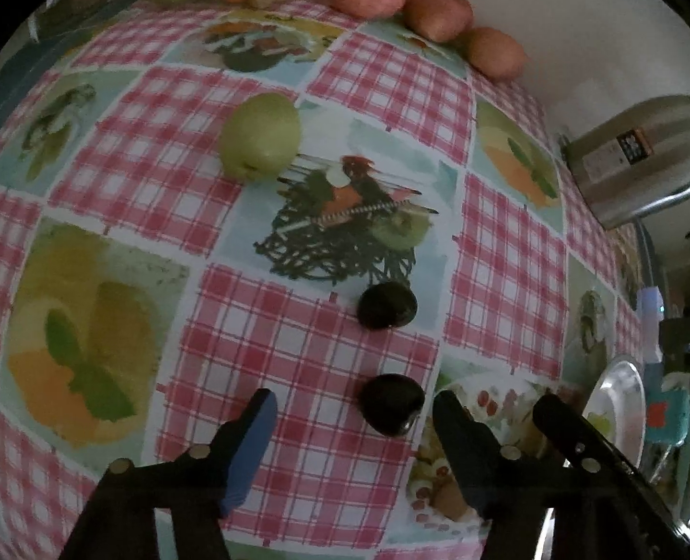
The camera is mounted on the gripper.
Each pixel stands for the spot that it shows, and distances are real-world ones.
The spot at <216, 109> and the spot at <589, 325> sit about 34cm from each other.
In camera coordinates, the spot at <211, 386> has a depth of 11cm.
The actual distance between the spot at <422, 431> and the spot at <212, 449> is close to 11cm.
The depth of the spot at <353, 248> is 15cm.
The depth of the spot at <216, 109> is 15cm.
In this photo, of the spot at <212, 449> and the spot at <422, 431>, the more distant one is the spot at <422, 431>.
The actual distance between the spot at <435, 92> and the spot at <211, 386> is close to 26cm.
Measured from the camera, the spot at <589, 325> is 20cm away.
